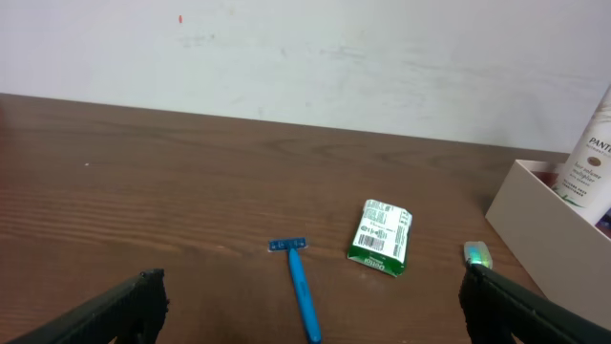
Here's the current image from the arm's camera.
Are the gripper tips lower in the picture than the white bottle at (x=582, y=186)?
Yep
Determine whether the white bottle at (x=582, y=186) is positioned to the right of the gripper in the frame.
Yep
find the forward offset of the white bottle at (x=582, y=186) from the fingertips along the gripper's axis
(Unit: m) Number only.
0.197
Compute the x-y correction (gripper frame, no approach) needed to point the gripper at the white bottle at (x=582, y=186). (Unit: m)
0.272 right, 0.074 down
